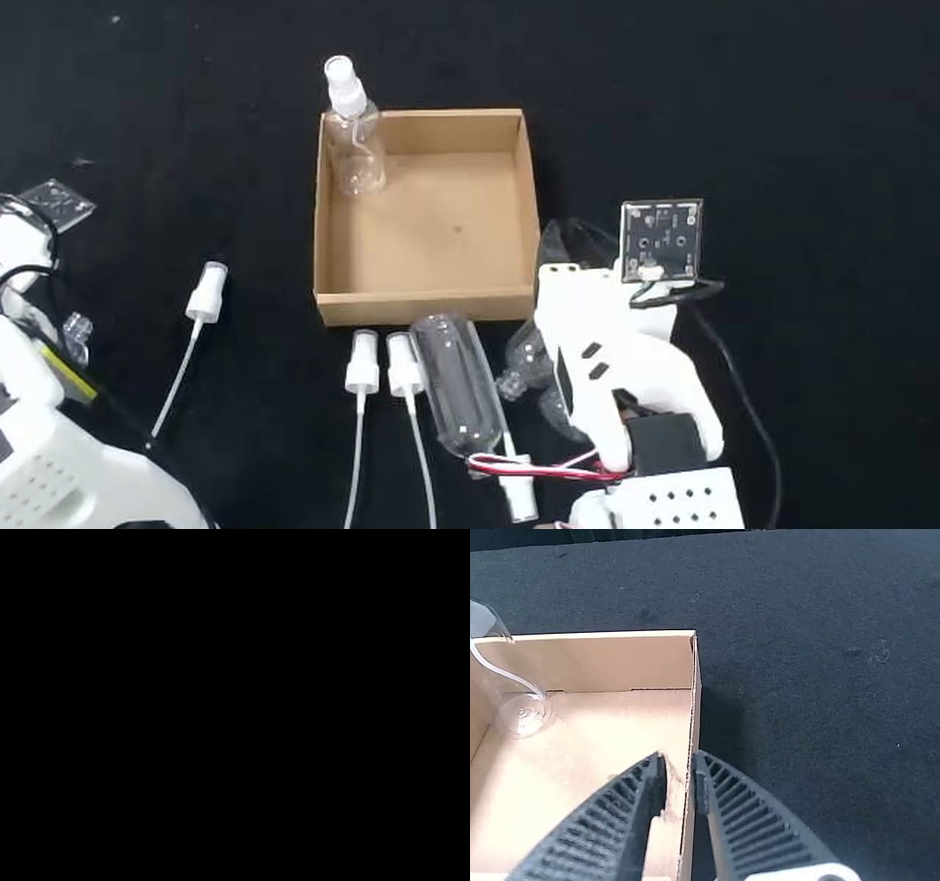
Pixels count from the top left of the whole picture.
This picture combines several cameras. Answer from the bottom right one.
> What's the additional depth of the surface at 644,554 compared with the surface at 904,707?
roughly 11.7 cm
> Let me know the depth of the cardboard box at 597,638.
roughly 24.3 cm
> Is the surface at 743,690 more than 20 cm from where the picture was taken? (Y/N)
Y
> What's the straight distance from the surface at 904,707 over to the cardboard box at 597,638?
roughly 19.2 cm
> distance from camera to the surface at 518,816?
roughly 23.8 cm
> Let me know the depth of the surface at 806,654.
roughly 28.0 cm
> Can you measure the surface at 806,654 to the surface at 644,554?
roughly 18.4 cm
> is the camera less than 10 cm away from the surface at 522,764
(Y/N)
N
